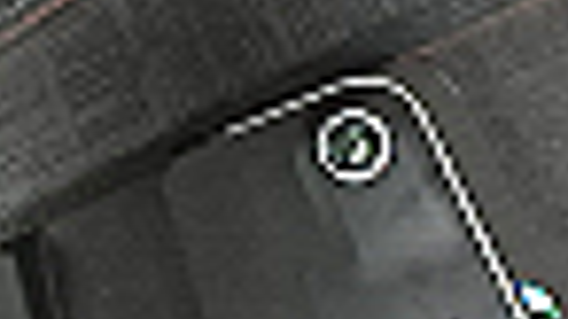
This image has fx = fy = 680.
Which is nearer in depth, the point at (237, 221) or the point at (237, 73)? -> The point at (237, 221).
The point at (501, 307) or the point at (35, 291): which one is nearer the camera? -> The point at (501, 307).
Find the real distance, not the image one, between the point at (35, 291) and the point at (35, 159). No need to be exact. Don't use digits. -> Thirty-six centimetres.
